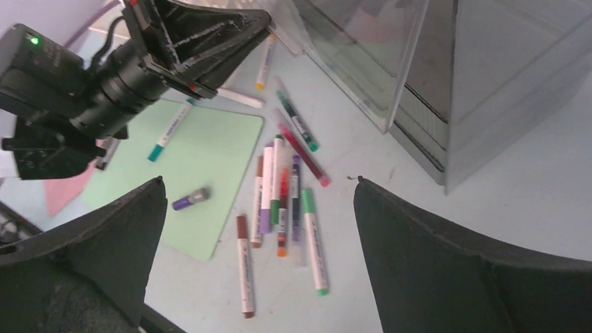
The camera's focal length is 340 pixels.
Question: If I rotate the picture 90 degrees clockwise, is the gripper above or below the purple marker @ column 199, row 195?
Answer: below

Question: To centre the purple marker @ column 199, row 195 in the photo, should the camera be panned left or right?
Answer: left

